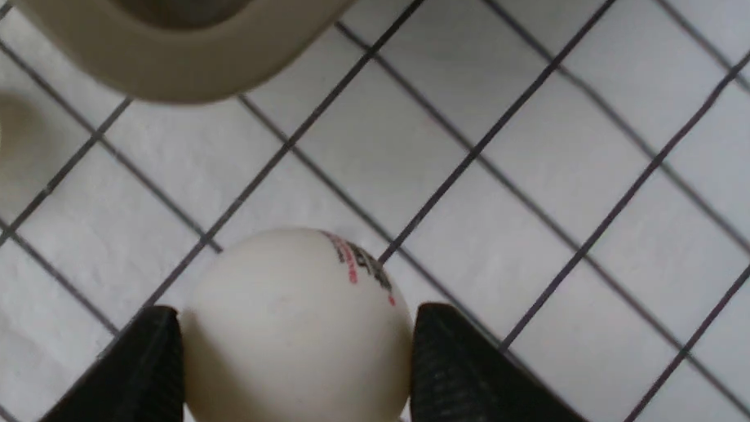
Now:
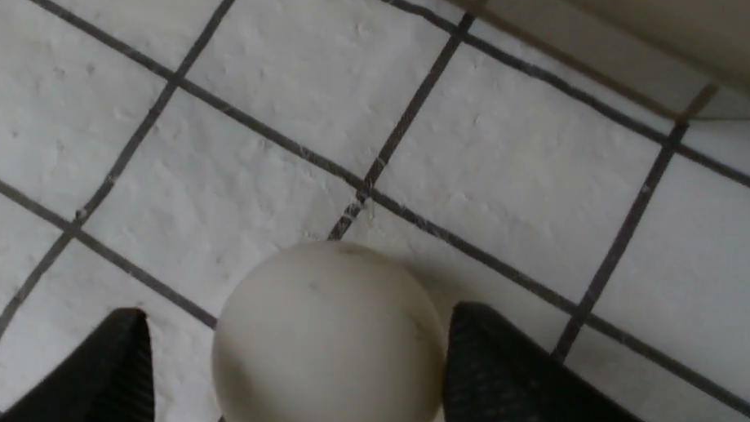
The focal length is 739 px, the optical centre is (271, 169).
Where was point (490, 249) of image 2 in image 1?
[62, 92]
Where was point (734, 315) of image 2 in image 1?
[196, 159]
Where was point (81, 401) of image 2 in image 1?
on the gripper
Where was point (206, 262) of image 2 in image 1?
out of view
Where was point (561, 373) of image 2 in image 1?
on the gripper
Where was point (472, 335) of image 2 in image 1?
on the gripper
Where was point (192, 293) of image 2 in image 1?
out of view
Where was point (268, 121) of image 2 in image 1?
out of view
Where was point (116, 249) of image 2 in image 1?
out of view
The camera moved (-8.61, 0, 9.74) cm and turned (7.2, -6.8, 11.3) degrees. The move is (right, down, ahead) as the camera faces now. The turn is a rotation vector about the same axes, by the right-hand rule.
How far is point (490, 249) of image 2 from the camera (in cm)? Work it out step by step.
In image 1: (62, 92)
Lens distortion: small
Without the rotation = (62, 92) rotated by (-7.2, 6.8, -11.3) degrees = (152, 218)
Parallax in x = 152 − 490 = -338 px
Pixels from centre = 152 − 271 = -119 px
Depth = (focal length × move right − pixels from centre × move ahead) ÷ parallax = (739 × (-8.61) − (-119) × 9.74) ÷ (-338) = (-6362.79 − (-1159.06)) ÷ (-338) = -5203.73 ÷ (-338) = 15.4 cm
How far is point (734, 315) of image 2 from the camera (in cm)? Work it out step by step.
In image 1: (196, 159)
Lens distortion: small
Without the rotation = (196, 159) rotated by (-7.2, 6.8, -11.3) degrees = (292, 258)
Parallax in x = 292 − 734 = -442 px
Pixels from centre = 292 − 271 = 21 px
Depth = (focal length × move right − pixels from centre × move ahead) ÷ parallax = (739 × (-8.61) − 21 × 9.74) ÷ (-442) = (-6362.79 − 204.54) ÷ (-442) = -6567.33 ÷ (-442) = 14.9 cm
